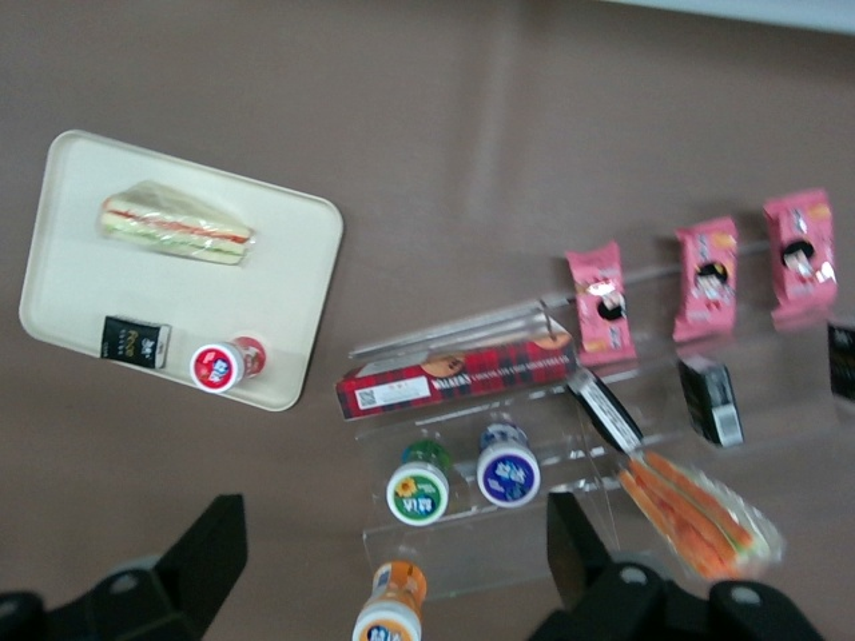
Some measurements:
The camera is 61.2 cm above the table.
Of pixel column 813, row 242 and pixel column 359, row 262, pixel column 813, row 242 is higher.
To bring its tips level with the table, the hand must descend 46.3 cm.
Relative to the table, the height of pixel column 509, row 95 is 0.0 cm.
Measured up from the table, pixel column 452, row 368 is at 11.3 cm.
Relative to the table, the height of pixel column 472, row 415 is 1.8 cm.
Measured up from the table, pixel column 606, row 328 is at 6.7 cm.
